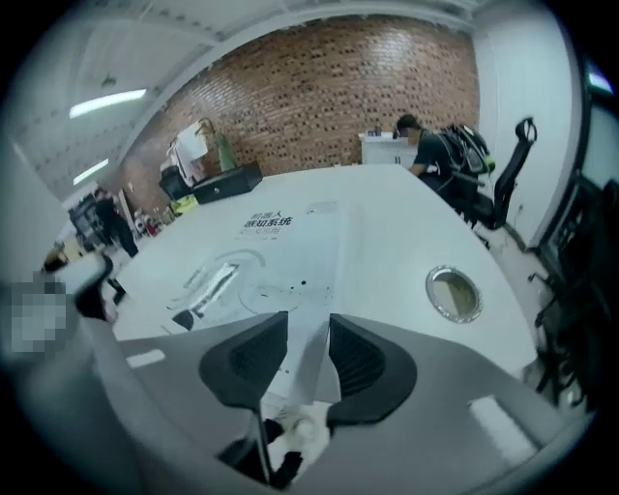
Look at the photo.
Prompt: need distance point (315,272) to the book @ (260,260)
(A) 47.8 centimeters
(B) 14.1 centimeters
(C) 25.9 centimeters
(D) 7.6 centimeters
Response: D

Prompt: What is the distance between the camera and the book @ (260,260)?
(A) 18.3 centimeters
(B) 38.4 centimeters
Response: A

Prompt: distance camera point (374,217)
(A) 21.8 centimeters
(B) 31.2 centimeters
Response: A

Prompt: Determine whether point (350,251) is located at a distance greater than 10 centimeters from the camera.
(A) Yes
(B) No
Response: A

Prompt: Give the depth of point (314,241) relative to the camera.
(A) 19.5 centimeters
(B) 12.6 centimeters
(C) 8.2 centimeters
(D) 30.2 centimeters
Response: A

